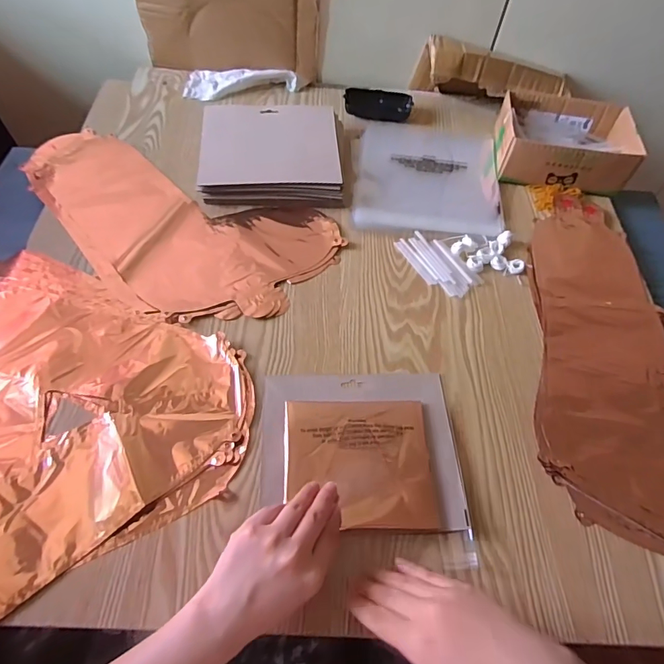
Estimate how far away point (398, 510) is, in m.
0.434
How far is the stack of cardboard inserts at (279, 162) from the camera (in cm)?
63.8
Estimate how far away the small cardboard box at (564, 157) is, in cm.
65.7
